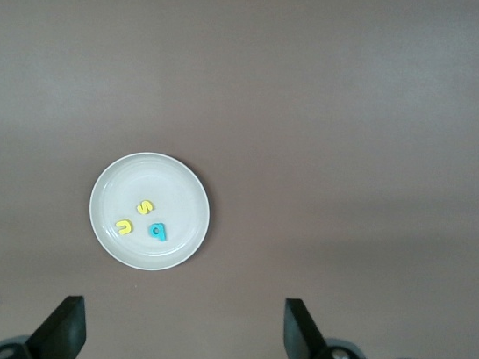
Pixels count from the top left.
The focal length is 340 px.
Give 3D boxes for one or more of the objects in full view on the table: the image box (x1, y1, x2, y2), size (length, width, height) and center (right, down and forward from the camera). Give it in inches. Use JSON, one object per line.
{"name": "white plate", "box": [89, 153, 210, 270], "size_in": [7.7, 7.6, 0.7], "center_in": [-5.9, 2.1, 22.0]}

